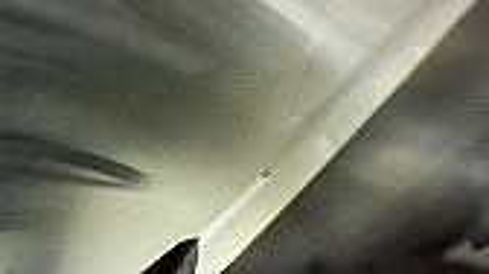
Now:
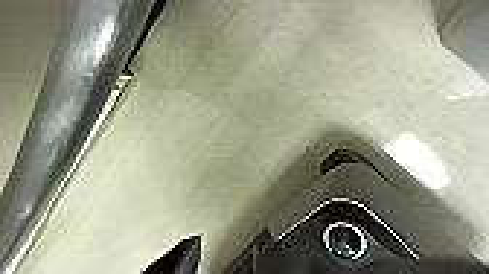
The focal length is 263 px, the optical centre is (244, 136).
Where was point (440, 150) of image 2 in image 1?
out of view
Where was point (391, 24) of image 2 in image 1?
out of view
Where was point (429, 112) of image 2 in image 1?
out of view
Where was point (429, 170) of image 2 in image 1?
out of view
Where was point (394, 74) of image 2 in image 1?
out of view
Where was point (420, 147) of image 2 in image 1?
out of view
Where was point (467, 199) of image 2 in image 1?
out of view
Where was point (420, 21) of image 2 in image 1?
out of view
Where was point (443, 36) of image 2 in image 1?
out of view
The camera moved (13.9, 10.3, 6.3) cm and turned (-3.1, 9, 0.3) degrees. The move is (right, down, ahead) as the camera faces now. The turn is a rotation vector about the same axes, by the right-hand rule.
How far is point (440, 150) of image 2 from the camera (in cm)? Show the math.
Match in image 1: out of view, so can't triangulate
Estimated depth ≈ 52.8 cm
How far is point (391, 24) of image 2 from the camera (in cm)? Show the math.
Match in image 1: out of view, so can't triangulate
Estimated depth ≈ 54.7 cm
